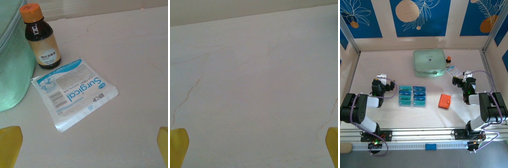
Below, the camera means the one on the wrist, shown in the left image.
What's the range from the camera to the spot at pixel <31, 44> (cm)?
21.2 cm from the camera.
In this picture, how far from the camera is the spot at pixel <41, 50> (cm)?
About 22.1 cm.
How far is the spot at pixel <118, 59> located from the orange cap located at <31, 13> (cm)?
Close to 15.2 cm.
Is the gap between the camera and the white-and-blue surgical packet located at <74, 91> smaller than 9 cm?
no
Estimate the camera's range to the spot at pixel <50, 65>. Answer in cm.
Looks like 24.4 cm.
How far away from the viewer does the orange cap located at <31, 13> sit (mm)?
It's 185 mm away.
